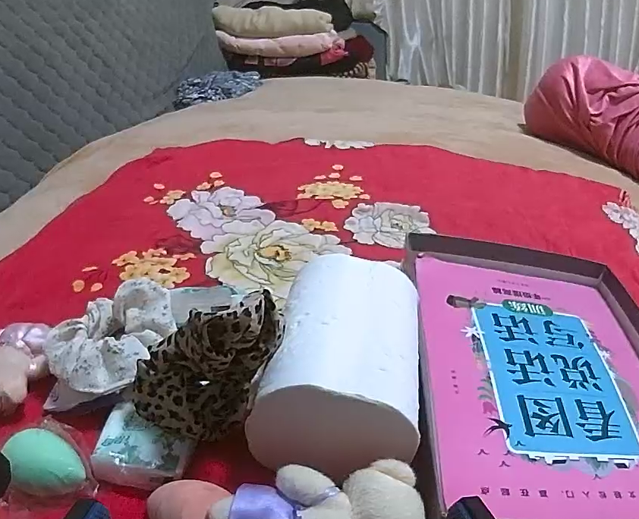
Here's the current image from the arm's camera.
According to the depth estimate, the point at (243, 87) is 160cm from the camera.
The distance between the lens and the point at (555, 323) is 39cm.
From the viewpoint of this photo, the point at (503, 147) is 98cm away.
